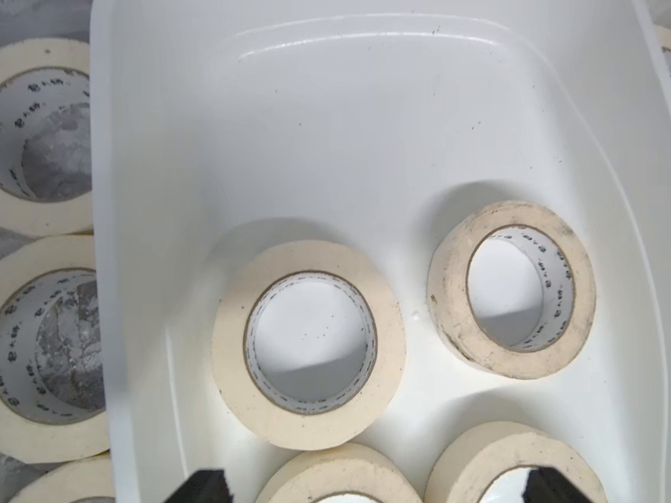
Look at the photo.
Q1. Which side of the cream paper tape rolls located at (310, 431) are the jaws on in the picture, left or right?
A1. right

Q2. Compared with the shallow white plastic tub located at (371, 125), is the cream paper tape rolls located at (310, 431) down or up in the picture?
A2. down

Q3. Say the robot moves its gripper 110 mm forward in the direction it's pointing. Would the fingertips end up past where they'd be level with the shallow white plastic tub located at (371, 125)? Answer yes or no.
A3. no

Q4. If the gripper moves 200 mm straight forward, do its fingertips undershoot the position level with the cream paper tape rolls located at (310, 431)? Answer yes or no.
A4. no

